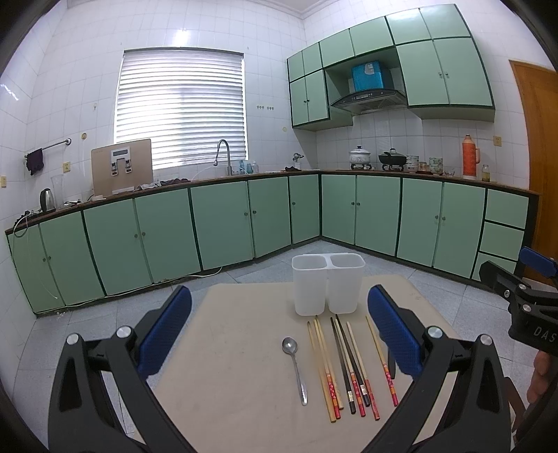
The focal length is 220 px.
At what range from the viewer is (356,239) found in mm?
2043

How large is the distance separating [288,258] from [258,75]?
220.2cm

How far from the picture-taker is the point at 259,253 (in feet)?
6.42

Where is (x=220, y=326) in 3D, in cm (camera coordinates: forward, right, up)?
(41.6, -12.9, -21.0)

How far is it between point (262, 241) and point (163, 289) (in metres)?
0.97

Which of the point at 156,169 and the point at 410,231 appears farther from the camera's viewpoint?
the point at 156,169

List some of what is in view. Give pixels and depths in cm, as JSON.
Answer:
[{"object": "small beige table", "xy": [230, 348], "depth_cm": 35.3}, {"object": "metal spoon", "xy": [294, 366], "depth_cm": 30.8}, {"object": "sink tap", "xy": [228, 155], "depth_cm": 204.1}, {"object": "white two-compartment holder", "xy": [327, 283], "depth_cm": 42.7}]

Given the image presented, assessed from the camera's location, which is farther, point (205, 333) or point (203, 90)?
point (203, 90)

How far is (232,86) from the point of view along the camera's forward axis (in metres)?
2.01

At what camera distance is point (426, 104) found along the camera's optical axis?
120.3 cm

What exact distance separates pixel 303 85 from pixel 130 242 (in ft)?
8.16

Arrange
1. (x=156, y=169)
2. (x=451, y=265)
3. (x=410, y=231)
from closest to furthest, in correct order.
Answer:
(x=451, y=265) → (x=410, y=231) → (x=156, y=169)

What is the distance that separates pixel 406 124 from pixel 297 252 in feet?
5.87

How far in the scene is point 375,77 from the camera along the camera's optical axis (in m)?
1.60

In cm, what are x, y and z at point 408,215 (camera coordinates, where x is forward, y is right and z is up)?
(153.3, 104.3, 10.9)

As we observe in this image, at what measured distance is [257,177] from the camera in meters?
1.80

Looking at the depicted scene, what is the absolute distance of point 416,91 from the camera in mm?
1220

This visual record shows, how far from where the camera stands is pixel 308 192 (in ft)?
7.28
